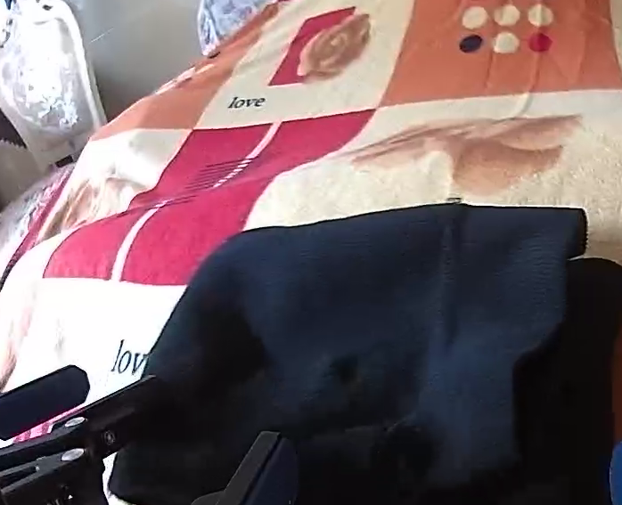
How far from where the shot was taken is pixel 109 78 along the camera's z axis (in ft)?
5.42

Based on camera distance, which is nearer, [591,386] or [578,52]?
[591,386]

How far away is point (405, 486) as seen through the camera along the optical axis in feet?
0.53

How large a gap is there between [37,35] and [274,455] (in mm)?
1732

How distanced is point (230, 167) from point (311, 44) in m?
0.27

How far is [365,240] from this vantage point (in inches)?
9.06

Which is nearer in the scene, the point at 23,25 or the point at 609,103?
the point at 609,103

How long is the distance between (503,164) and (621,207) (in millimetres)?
69

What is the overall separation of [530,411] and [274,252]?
139 millimetres

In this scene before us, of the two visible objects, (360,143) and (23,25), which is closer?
(360,143)

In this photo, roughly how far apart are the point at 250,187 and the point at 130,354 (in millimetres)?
143

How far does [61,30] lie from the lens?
1403 mm

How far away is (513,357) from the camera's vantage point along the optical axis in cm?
16.3

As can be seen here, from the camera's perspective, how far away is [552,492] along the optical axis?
0.461 ft

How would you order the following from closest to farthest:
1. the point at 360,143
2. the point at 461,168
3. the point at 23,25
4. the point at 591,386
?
the point at 591,386 < the point at 461,168 < the point at 360,143 < the point at 23,25

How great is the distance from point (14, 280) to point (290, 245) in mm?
415

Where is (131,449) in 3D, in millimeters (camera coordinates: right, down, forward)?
(-84, 84, 226)

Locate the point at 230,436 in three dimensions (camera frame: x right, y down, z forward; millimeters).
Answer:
(-35, 73, 214)

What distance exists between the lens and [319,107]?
63.0 cm

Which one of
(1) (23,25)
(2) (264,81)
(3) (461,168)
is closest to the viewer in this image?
(3) (461,168)

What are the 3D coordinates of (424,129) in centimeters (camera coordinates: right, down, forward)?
(9.7, -10.9, 47.0)

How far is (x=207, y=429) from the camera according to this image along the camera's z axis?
8.70 inches

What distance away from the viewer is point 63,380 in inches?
9.09
